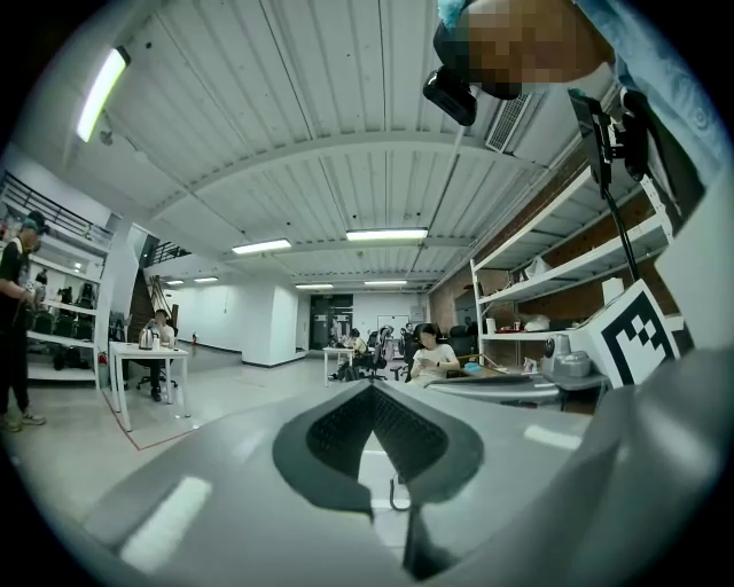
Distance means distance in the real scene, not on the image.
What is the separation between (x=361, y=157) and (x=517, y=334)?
232.5 cm

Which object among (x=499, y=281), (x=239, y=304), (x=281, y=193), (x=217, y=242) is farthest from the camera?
(x=239, y=304)

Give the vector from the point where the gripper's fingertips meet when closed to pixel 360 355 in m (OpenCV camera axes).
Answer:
(-0.191, 1.169, 3.295)

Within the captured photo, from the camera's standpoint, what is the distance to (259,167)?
137.9cm

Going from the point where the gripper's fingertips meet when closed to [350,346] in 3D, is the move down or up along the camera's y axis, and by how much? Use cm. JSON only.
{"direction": "down", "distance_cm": 96.1}

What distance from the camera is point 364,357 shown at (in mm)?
3384

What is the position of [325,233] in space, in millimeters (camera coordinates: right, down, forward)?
(-834, -1178, 3084)

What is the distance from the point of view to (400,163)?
1.651 meters

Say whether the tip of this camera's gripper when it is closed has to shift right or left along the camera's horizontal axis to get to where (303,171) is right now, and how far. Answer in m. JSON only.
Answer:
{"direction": "left", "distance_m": 0.790}

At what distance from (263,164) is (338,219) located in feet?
4.795

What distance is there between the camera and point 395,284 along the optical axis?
5.334 meters

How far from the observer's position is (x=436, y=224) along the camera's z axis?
9.102ft

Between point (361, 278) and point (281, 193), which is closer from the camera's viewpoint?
point (281, 193)

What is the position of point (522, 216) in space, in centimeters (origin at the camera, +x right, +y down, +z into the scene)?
(198.1, -104.0, 169.6)

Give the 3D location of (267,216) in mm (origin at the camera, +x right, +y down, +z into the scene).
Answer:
(-1668, -1312, 2452)

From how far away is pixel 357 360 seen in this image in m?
3.360

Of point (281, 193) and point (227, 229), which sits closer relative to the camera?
point (281, 193)

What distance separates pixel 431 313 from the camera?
540.1 centimetres

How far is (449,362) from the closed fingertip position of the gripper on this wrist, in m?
1.712

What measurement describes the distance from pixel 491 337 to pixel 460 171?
196.2 centimetres

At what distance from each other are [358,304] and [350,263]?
1551mm

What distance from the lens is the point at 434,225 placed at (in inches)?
111.34

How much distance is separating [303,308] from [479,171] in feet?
19.468

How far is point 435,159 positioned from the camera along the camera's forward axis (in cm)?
156.4

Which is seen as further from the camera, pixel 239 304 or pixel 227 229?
pixel 239 304

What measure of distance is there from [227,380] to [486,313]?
4.596m

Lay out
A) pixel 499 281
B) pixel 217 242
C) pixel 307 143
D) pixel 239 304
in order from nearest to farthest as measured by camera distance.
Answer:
pixel 307 143, pixel 499 281, pixel 217 242, pixel 239 304
